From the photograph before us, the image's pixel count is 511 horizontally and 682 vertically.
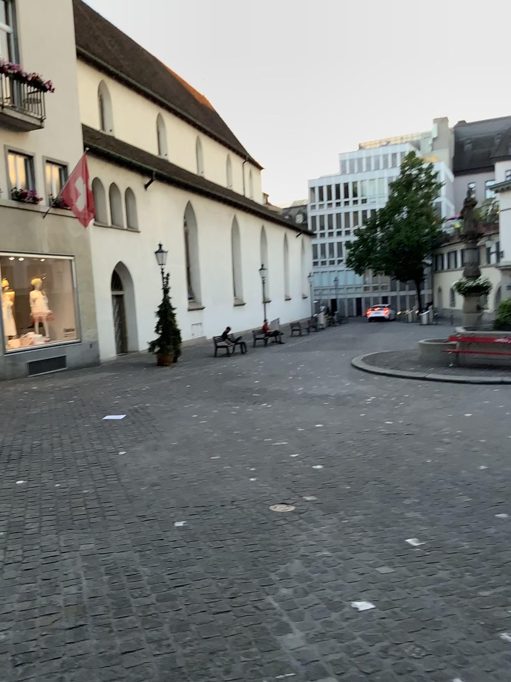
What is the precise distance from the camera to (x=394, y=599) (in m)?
2.79

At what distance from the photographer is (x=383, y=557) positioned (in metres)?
3.31

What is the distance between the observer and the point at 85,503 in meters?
4.41

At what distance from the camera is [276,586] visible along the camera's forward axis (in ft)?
9.66

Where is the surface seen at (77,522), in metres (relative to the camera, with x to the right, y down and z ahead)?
(-1.26, 1.34, 4.01)

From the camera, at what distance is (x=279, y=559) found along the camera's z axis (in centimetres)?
328

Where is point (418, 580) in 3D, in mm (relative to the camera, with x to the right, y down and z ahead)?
(865, 1307, 2990)

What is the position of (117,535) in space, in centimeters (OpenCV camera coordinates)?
(-90, 133, 372)

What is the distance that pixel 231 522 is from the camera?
12.8 ft

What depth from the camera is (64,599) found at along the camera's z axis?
2859mm

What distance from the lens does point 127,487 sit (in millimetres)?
4766

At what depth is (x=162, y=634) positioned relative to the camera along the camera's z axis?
8.28ft

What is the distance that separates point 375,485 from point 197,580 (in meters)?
2.18

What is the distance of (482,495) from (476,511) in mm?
395
